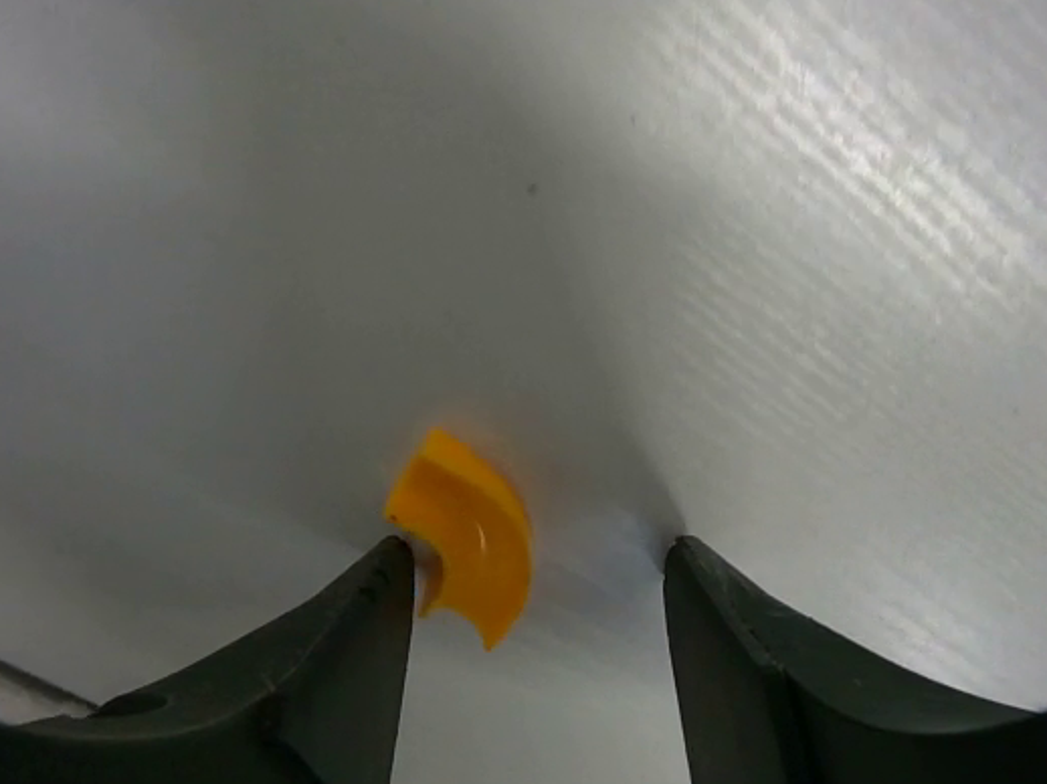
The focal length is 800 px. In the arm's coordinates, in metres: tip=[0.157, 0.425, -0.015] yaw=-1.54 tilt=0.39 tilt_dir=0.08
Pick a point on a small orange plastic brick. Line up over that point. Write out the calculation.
Small orange plastic brick: pixel (451, 498)
Where the gripper would land: (538, 556)
Gap right in the picture ≈ -0.015 m
Gap up in the picture ≈ 0.015 m
Picture right, in the arm's axes = (cos(yaw), sin(yaw)) = (cos(-1.54), sin(-1.54)) = (0.031, -1.000)
Picture up, in the arm's axes = (-sin(yaw), cos(yaw)) = (1.000, 0.031)
Move = gap right × picture right + gap up × picture up = -0.015 × (0.031, -1.000) + 0.015 × (1.000, 0.031) = (0.015, 0.015) m
New position = tip + move = (0.157, 0.425) + (0.015, 0.015) = (0.172, 0.440) m
Distance to move = √(0.015² + 0.015²) = 0.021 m
Lined up before moving (within 0.02 m)? 0.021 ≥ 0.02, so no
